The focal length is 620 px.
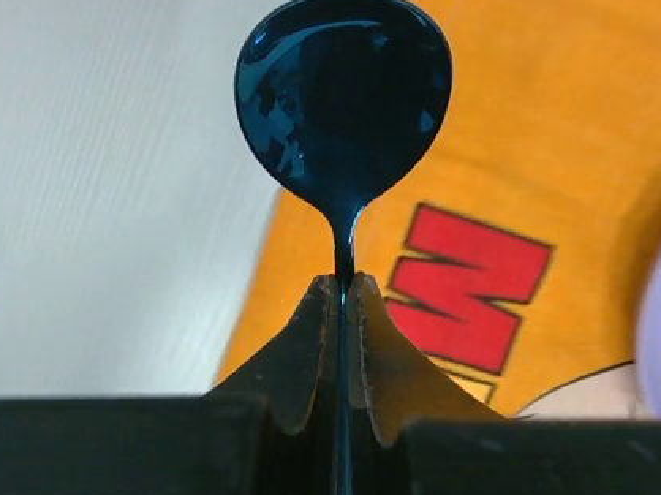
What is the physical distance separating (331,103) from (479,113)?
17.9 cm

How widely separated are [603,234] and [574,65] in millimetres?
86

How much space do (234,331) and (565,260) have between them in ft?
0.561

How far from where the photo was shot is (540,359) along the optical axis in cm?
32.8

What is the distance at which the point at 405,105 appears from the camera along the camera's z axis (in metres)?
0.131

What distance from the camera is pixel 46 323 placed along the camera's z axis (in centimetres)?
30.7

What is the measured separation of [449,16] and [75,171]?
18.9 cm

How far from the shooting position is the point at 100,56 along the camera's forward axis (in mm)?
275

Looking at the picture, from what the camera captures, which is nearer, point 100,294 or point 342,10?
point 342,10

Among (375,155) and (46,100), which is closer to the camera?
(375,155)

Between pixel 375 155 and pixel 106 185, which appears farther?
pixel 106 185

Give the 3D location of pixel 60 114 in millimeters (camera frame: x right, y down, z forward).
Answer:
(-124, -61, 281)

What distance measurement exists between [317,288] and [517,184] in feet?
0.644

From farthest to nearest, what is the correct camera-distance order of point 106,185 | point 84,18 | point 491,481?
point 106,185
point 84,18
point 491,481

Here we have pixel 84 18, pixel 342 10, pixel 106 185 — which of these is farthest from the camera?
pixel 106 185

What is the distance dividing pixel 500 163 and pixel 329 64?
7.47 inches

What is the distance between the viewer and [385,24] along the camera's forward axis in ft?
0.411

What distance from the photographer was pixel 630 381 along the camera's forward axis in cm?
33.4

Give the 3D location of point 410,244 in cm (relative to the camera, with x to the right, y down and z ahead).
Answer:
(3.9, -0.2, 30.6)

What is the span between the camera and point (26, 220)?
0.293 meters

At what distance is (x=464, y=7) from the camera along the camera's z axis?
27.7 cm

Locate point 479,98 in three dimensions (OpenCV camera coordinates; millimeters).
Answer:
(71, -71, 289)

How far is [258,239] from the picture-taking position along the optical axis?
302mm
